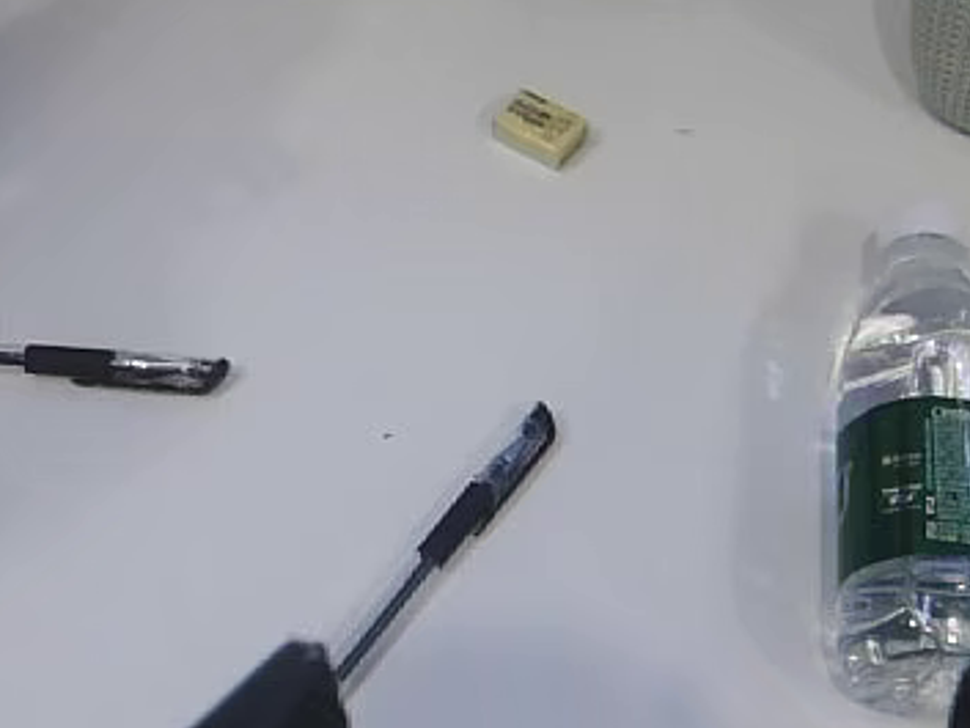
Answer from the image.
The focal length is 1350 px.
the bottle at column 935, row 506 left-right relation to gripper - Right
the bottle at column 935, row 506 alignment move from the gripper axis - 8.8 cm right, 11.7 cm down
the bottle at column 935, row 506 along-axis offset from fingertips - 23.7 cm
